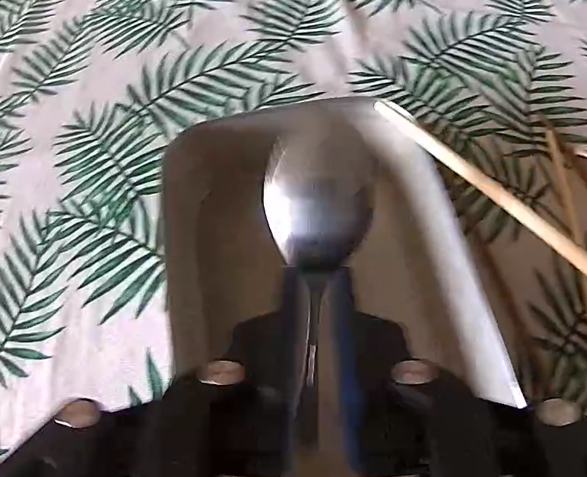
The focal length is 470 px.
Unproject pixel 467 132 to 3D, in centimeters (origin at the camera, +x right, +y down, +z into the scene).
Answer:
(11.0, -6.5, 27.6)

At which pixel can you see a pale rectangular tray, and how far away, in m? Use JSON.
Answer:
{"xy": [195, 196], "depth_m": 0.240}

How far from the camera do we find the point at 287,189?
0.487 feet

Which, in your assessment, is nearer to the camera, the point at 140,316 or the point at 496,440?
the point at 496,440

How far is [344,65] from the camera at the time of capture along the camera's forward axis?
1.006ft

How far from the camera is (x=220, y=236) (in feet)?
0.803

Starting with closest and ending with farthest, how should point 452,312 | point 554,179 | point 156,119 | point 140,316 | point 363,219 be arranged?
point 363,219 < point 452,312 < point 140,316 < point 554,179 < point 156,119

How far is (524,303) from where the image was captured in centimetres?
22.2

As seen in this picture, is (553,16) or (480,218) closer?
(480,218)

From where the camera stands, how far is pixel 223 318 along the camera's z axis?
225 millimetres

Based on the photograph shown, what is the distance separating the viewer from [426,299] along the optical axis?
225 millimetres

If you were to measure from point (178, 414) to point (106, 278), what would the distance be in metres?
0.186

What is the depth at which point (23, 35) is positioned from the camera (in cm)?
35.2

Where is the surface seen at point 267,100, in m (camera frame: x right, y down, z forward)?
(-0.017, -0.088, 0.293)

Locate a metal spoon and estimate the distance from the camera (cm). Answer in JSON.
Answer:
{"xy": [318, 212], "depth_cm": 14.3}

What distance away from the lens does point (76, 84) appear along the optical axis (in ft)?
1.031

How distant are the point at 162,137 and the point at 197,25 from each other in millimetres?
117

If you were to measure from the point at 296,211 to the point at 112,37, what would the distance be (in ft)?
0.945

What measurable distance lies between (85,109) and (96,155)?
0.153 feet
